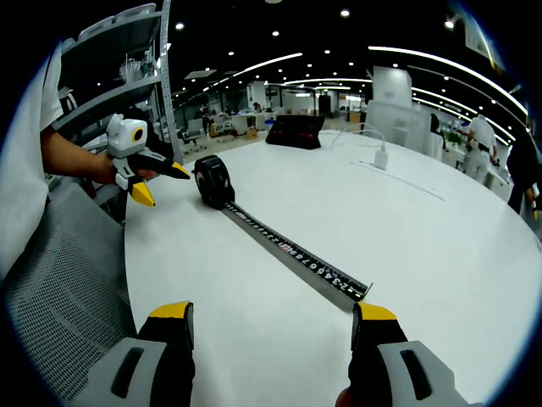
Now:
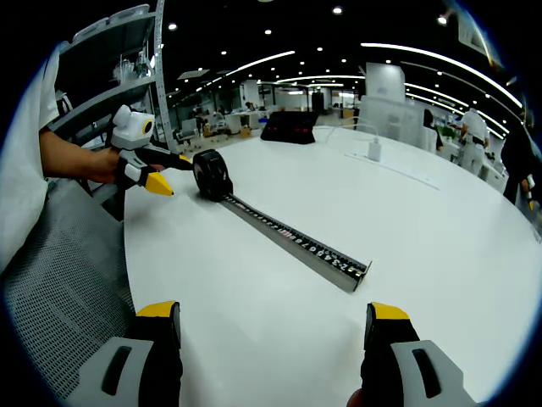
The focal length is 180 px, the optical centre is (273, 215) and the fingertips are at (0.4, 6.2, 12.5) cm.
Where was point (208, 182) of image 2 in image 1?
[209, 189]
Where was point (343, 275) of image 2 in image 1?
[343, 295]
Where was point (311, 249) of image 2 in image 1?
[311, 266]
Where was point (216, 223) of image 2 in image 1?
[216, 232]
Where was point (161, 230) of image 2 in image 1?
[161, 236]
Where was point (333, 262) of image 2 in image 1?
[333, 281]
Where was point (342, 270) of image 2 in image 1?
[342, 291]
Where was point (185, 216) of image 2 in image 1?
[186, 223]
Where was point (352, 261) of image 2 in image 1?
[353, 281]
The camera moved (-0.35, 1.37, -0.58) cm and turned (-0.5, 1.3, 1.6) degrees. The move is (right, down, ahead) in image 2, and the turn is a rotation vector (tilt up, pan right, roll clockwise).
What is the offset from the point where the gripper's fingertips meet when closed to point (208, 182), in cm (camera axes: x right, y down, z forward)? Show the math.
In image 1: (209, 189)
Lens distortion: small
Corrected for the turn = (209, 189) rotated by (0.5, -1.3, -1.6) degrees = (204, 189)
Parallax in y = 189 - 182 = 7 px, too small to triangulate
Depth by eye: about 30.1 cm
Right of the camera: about -11.5 cm
Down from the camera: about -5.8 cm
Offset = (right, down, depth) - fingertips = (-11.5, -5.8, 30.1) - (0.4, 6.2, 12.5) = (-11.9, -12.0, 17.6) cm
Is that point where the fingertips would close? no
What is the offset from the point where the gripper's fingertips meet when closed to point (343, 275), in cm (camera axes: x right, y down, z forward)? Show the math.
In image 1: (343, 295)
Lens distortion: too large to triangulate
Depth by eye: about 16.1 cm
Right of the camera: about 6.9 cm
Down from the camera: about 5.9 cm
Offset = (right, down, depth) - fingertips = (6.9, 5.9, 16.1) - (0.4, 6.2, 12.5) = (6.5, -0.3, 3.6) cm
Is that point where the fingertips would close? no
